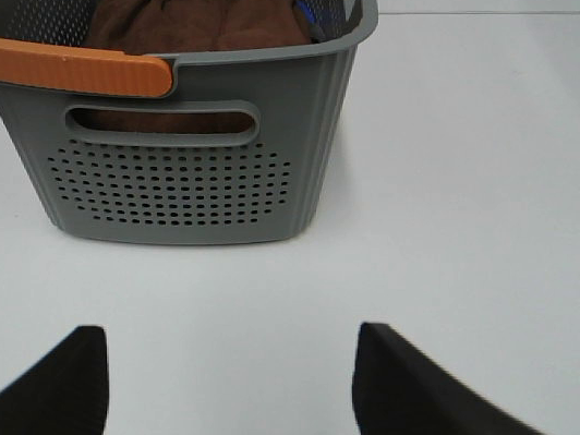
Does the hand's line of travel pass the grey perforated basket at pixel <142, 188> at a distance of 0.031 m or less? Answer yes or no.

No.

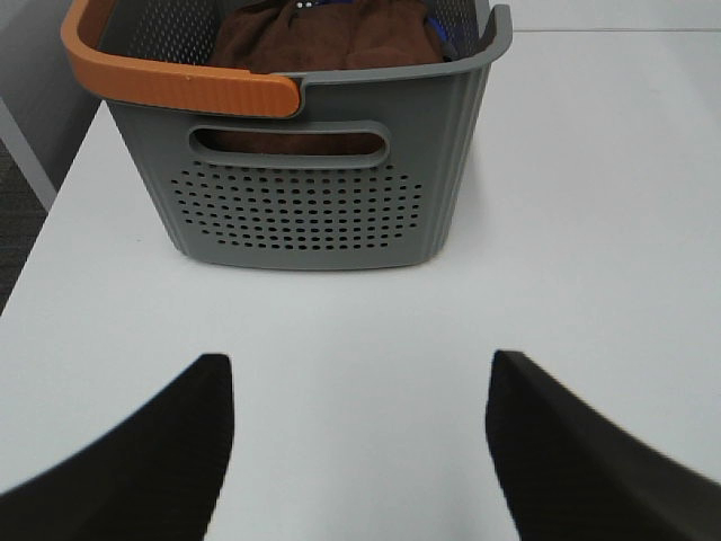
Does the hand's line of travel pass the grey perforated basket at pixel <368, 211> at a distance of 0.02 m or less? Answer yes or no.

No.

